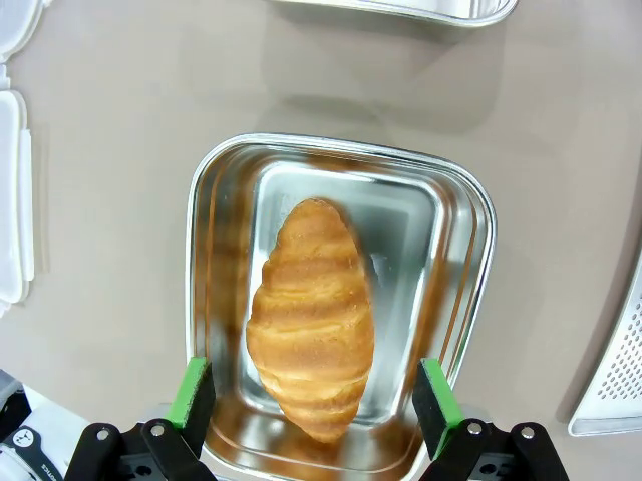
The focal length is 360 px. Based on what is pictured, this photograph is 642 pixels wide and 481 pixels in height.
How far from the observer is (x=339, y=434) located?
0.662ft

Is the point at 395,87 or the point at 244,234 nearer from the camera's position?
the point at 395,87

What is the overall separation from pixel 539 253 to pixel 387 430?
0.476 ft

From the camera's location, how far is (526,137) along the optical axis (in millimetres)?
168

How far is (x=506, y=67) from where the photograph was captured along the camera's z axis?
15.8 cm

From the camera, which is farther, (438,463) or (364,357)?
(364,357)

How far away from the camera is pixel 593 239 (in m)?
0.18

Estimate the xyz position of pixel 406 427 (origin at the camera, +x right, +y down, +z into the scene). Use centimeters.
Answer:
(5.3, 11.1, 20.3)

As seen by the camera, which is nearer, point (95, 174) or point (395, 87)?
point (395, 87)

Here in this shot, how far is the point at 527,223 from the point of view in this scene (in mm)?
181

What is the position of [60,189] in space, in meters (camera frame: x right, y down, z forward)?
(-0.191, -0.042, 0.216)

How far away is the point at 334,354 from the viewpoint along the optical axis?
169mm

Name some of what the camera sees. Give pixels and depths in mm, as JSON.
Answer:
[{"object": "bread", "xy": [311, 315], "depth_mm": 168}]

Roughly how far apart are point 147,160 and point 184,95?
0.150 feet

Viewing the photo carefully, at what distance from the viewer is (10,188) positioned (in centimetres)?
22.4

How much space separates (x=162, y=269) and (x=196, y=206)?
0.301 ft

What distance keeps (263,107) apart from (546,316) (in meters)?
0.21

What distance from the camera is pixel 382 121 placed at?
0.582 ft
